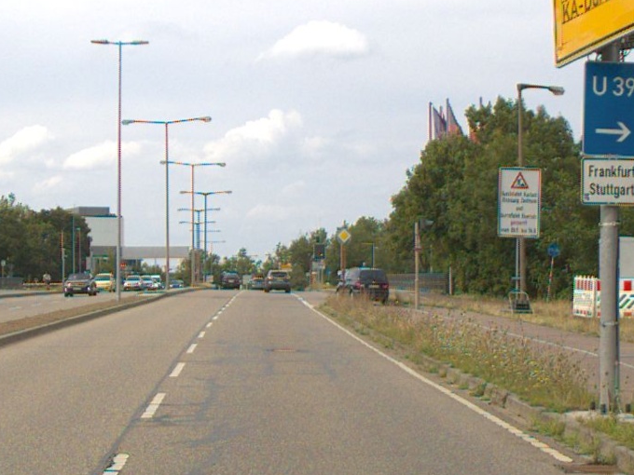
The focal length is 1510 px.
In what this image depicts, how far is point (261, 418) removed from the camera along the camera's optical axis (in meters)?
15.0

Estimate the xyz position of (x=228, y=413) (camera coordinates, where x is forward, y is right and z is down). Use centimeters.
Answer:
(1542, -90, 172)

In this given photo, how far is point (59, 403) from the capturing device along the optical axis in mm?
16235

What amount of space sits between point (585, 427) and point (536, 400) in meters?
2.41

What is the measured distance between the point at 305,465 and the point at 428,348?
562 inches

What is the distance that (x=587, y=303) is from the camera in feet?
130

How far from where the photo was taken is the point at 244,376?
2062 cm

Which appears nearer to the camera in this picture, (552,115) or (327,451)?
(327,451)

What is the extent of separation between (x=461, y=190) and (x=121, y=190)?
20.9 metres

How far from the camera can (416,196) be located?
8033cm

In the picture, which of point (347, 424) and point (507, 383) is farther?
point (507, 383)

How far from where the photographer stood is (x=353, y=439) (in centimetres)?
1317

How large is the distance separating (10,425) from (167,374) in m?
6.89

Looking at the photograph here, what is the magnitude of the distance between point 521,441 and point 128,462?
3.80 metres

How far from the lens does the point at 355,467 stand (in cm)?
1136

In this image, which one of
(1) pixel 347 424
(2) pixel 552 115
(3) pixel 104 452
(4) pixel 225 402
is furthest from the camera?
(2) pixel 552 115

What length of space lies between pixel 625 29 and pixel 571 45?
1275 millimetres

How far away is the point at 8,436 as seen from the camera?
13.1 metres

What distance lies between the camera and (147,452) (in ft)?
39.8

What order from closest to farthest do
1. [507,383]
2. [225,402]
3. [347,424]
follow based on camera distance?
[347,424] < [225,402] < [507,383]

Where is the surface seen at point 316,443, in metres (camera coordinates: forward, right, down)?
(12.89, -0.01, 1.69)

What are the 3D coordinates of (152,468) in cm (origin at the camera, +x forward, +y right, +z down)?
(1111, -123, 164)

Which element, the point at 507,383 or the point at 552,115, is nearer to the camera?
the point at 507,383
